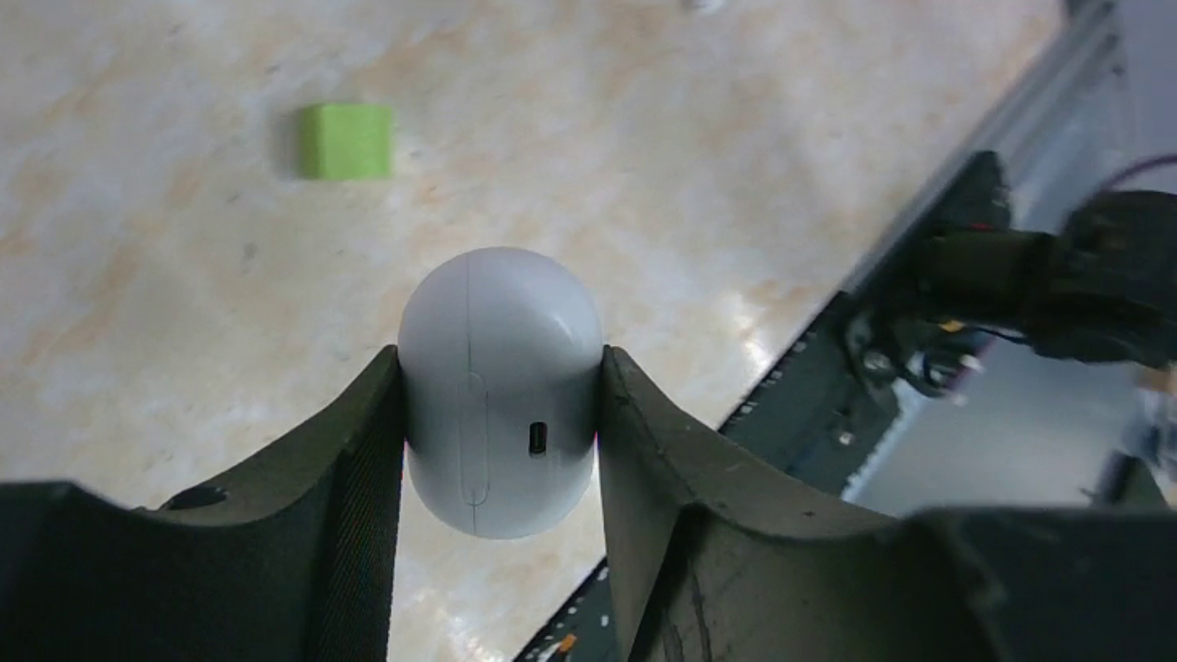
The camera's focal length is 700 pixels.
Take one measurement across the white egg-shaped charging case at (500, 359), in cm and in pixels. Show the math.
True span: about 5.9 cm
Edge pixels: (500, 247), (500, 538)
Span in the image = 538 - 247 = 291 px
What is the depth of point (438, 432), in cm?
13.1
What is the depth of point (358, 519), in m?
0.092
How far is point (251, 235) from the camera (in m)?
0.247
